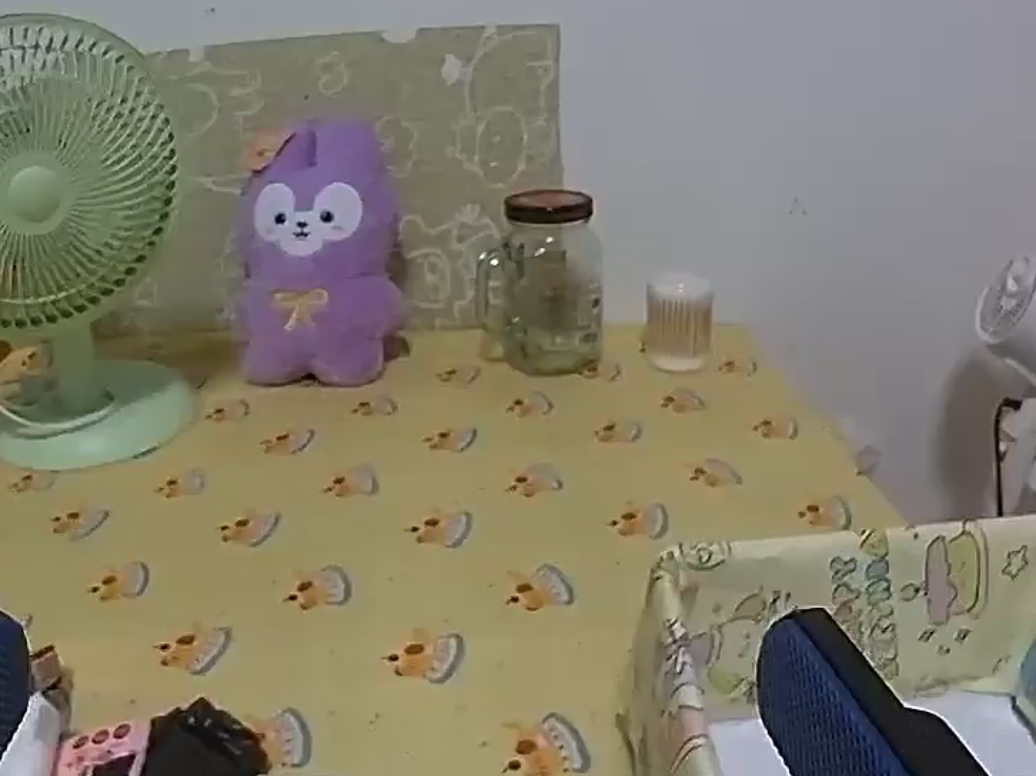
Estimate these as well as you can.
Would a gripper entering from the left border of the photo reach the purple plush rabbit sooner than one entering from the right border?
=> yes
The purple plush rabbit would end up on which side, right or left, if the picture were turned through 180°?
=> right
